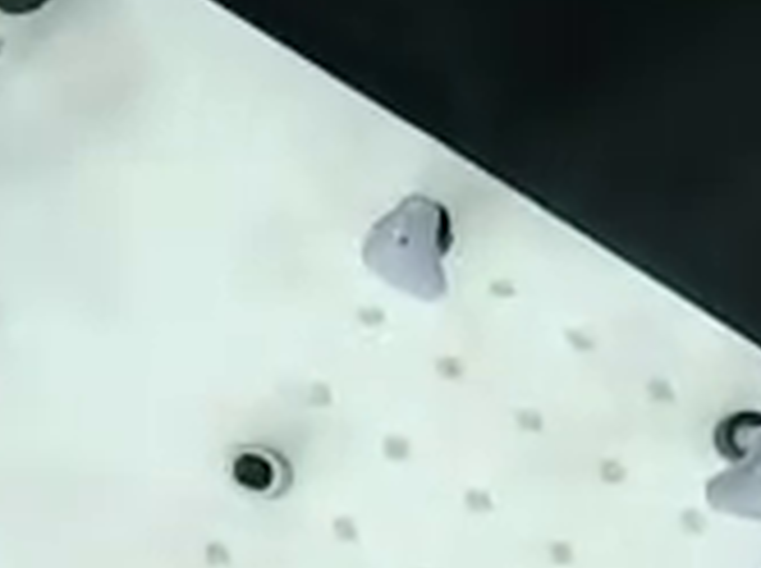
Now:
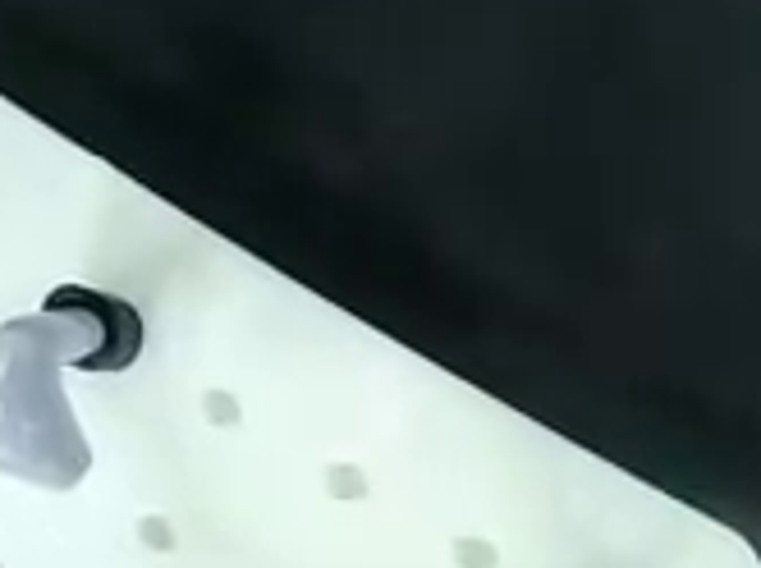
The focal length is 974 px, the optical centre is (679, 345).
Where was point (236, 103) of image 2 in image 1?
[512, 106]
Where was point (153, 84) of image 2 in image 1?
[455, 90]
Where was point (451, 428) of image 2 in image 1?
[652, 310]
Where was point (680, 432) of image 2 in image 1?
out of view
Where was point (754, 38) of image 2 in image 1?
out of view
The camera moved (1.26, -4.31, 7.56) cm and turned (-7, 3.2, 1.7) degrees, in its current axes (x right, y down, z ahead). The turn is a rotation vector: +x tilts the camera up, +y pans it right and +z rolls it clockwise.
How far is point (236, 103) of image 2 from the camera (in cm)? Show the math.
Same point in image 1: (512, 106)
Lens distortion: too large to triangulate
Depth by eye ≈ 12.6 cm
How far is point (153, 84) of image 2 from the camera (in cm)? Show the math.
Same point in image 1: (455, 90)
Lens distortion: too large to triangulate
Depth by eye ≈ 12.3 cm
